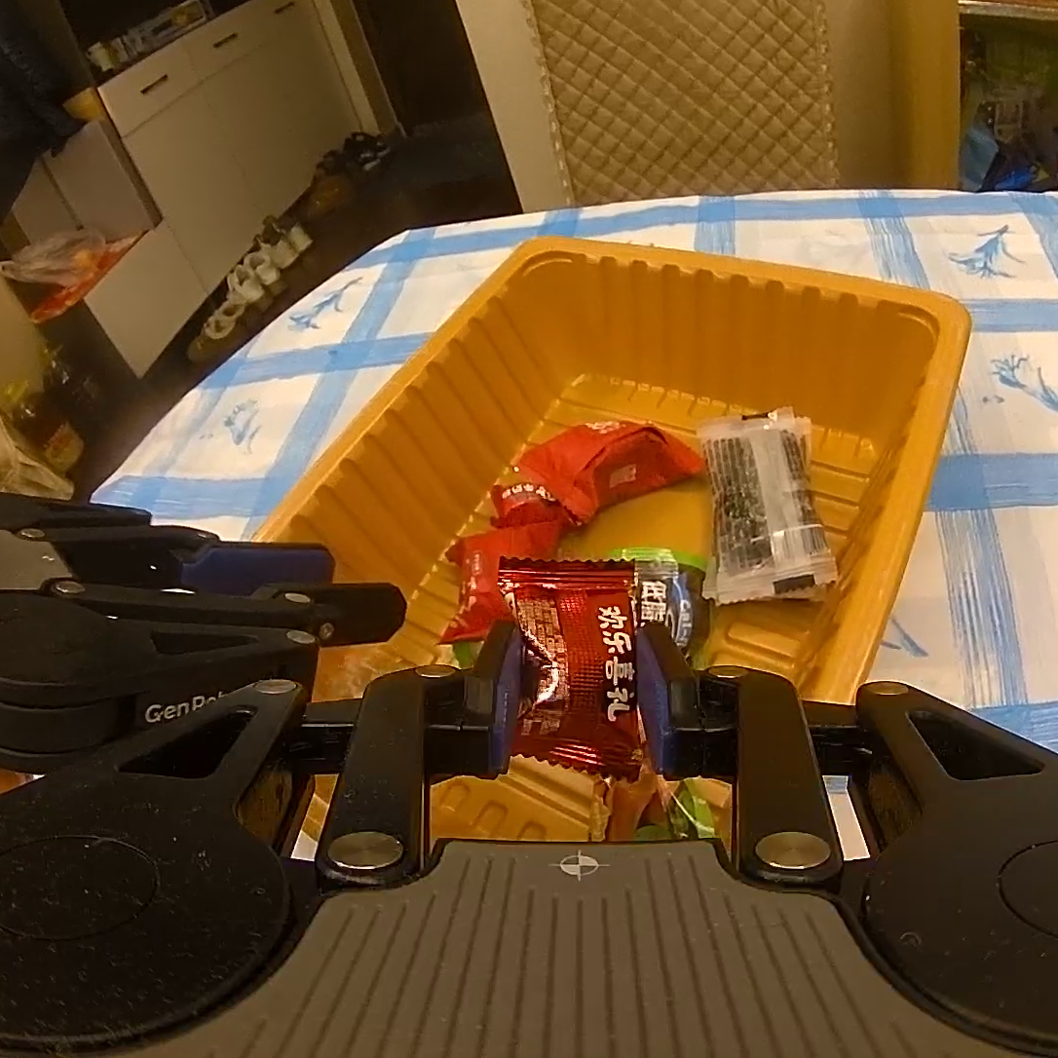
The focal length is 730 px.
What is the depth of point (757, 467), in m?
0.280
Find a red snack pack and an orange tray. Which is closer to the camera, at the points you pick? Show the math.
Red snack pack: at (571, 607), depth ≈ 14.7 cm
Orange tray: at (577, 329), depth ≈ 35.9 cm
Depths: 14.7 < 35.9
Closer to the camera: red snack pack
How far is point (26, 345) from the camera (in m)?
1.699
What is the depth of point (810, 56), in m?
0.873
